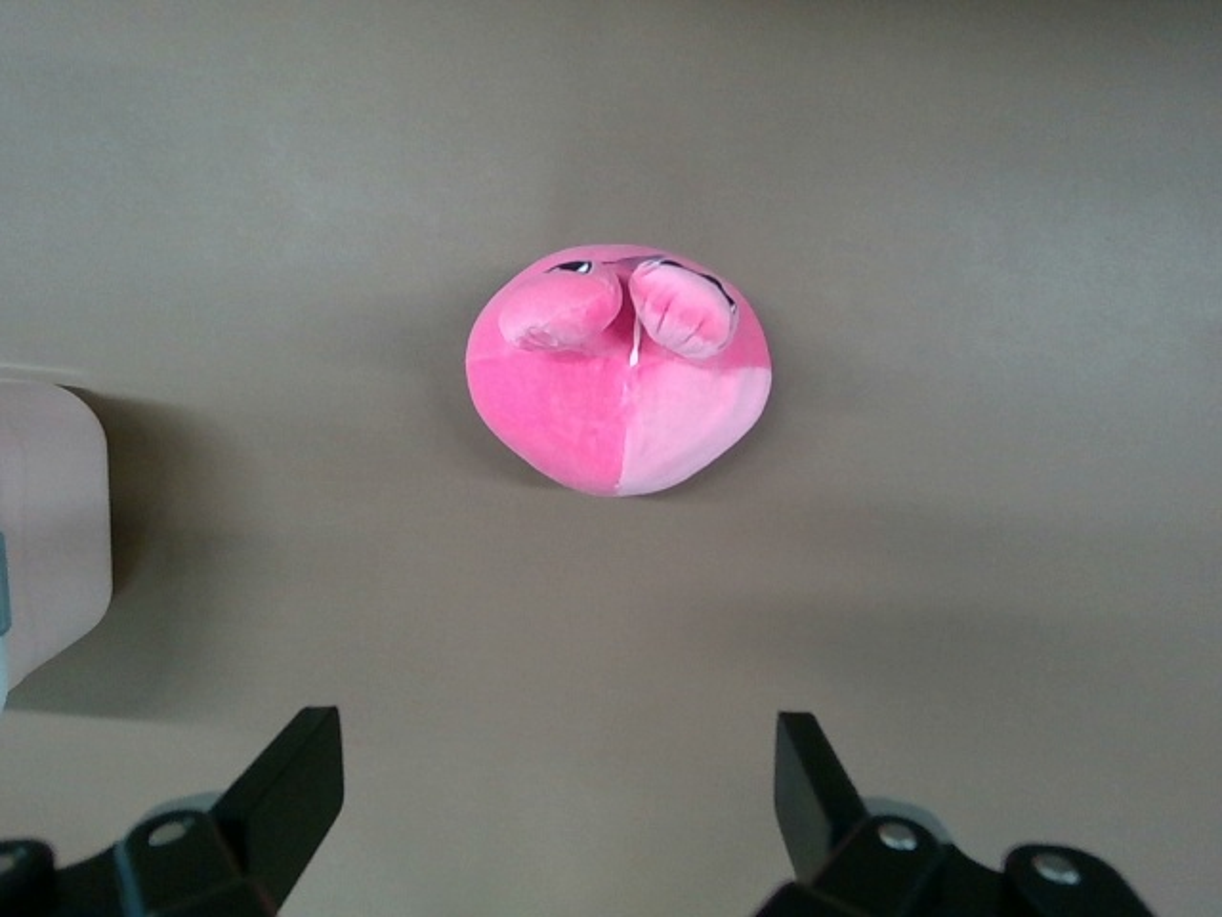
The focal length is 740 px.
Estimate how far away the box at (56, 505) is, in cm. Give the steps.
Physical size ≈ 18.2 cm
Opposite edges: (56, 386), (56, 654)
Apparent size = 654 - 386 = 268 px
Distance from the camera = focal length · physical size / apparent size = 740 · 18.2 / 268 = 50.3 cm
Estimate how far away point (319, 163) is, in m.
0.51
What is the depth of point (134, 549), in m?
0.56
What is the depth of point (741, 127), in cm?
49.9
